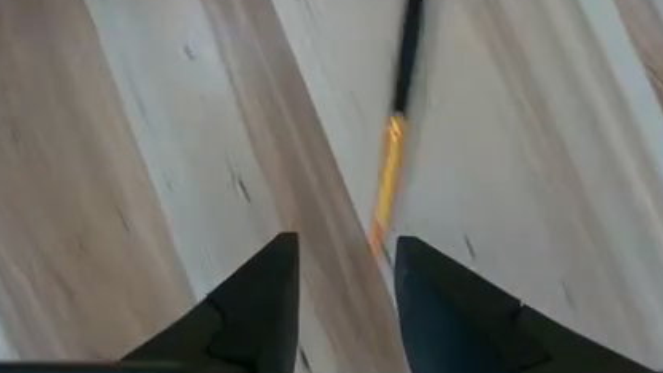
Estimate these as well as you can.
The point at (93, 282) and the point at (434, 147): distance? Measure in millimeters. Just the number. 89
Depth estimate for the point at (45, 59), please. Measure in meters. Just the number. 0.121
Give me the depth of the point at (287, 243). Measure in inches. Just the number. 4.0
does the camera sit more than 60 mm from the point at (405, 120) yes
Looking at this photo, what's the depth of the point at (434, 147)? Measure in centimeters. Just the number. 13.2
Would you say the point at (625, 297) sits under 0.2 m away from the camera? yes
